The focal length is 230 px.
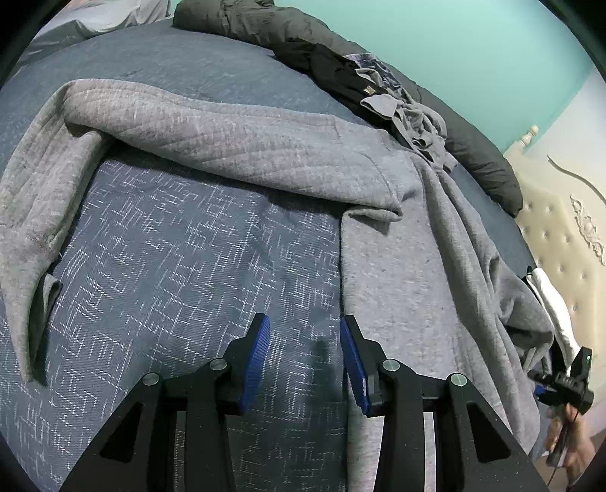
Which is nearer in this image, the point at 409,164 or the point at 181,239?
the point at 181,239

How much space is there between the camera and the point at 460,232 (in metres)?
0.266

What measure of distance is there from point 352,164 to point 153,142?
169mm

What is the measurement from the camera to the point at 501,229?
2.090ft

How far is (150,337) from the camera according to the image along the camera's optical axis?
9.8 centimetres

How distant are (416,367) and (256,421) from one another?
0.451 ft

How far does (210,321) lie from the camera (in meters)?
0.120

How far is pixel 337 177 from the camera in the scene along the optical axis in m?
0.185

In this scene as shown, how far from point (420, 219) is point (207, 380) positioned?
0.305m

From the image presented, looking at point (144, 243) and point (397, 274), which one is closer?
point (144, 243)

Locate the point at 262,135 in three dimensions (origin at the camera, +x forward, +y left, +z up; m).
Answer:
(0.161, 0.032, 0.095)

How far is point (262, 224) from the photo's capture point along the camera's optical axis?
172mm

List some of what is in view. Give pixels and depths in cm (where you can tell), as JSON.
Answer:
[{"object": "tufted headboard", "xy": [561, 235]}, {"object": "blue patterned bed cover", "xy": [189, 264], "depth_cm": 13.0}, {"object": "dark duvet roll", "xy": [481, 159], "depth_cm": 70.5}, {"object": "grey sweatshirt", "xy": [416, 284], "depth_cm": 21.6}]

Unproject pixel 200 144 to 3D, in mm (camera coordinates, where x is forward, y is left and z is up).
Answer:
(138, 72, 79)

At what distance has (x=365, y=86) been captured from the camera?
1.443 ft

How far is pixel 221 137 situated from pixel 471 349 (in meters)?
0.318

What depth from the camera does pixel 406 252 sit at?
0.231m

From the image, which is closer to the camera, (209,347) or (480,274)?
(209,347)
